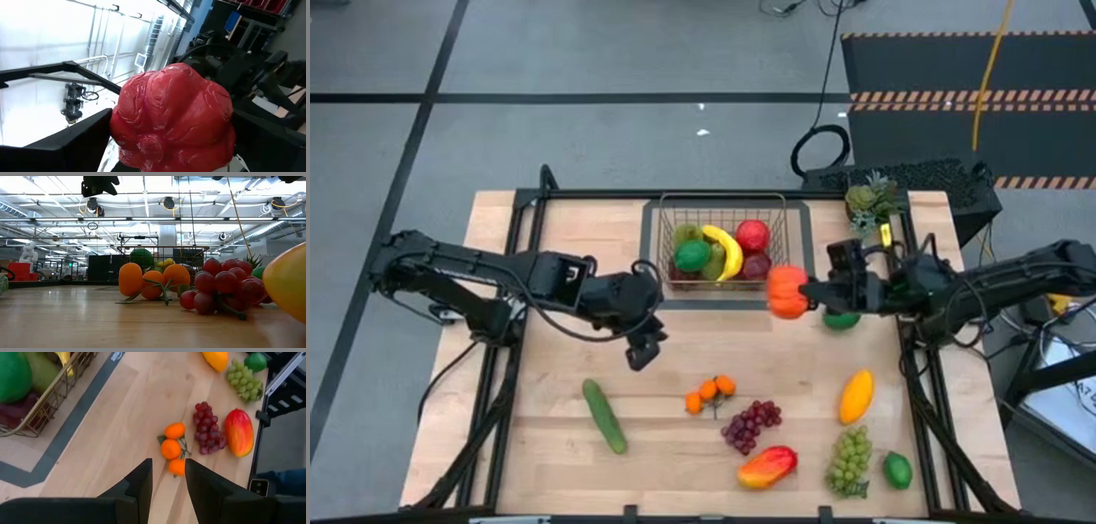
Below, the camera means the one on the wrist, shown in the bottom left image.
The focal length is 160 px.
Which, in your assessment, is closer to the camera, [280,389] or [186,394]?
[186,394]

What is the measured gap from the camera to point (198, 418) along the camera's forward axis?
0.36 m

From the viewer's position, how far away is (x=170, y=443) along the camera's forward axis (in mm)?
311

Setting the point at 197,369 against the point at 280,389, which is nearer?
the point at 197,369

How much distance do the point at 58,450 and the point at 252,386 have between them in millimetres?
496

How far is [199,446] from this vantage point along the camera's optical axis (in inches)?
14.68

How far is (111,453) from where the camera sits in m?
0.31

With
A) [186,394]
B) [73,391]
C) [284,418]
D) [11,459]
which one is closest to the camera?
[11,459]

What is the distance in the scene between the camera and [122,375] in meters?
0.35

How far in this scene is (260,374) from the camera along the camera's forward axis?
50.6cm

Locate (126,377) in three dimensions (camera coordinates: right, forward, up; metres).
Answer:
(-0.062, 0.351, 0.140)

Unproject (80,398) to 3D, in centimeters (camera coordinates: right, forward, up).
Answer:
(-14.8, 31.0, 8.3)

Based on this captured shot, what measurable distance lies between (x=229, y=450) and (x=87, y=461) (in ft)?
1.12

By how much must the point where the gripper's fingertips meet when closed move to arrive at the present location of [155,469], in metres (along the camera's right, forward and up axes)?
(-0.008, 0.218, -0.045)

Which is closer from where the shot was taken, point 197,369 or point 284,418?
point 197,369

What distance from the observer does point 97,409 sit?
0.32 m

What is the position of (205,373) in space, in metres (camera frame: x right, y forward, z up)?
(0.144, 0.431, 0.185)

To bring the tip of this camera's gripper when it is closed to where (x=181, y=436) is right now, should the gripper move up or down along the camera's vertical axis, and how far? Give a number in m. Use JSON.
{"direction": "up", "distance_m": 0.025}

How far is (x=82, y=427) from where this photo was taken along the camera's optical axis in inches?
11.78

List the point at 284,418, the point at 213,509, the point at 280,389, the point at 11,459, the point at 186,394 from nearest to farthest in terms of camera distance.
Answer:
the point at 213,509 → the point at 11,459 → the point at 186,394 → the point at 280,389 → the point at 284,418

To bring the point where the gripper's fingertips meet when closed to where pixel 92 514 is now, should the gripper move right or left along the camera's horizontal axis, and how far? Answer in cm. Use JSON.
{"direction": "left", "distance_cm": 2.4}

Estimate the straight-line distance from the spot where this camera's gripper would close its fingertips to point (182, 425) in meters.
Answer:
0.22

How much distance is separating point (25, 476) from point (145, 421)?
23.6cm

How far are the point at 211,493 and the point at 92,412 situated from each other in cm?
29.6

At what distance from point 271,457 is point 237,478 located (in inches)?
57.41

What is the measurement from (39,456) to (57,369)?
15.9 centimetres

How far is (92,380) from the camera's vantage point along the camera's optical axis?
325mm
